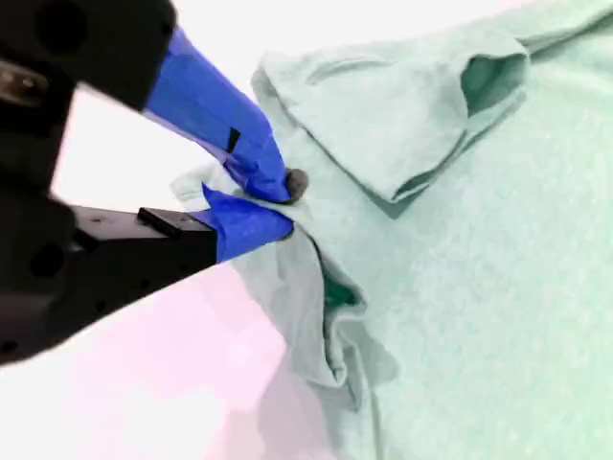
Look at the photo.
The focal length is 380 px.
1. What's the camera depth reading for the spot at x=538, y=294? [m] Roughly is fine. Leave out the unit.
0.12
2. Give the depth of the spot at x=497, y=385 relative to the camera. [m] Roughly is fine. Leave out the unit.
0.12
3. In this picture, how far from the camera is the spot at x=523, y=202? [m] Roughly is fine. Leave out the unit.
0.13
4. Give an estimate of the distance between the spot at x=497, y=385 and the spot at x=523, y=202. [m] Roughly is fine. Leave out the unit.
0.06
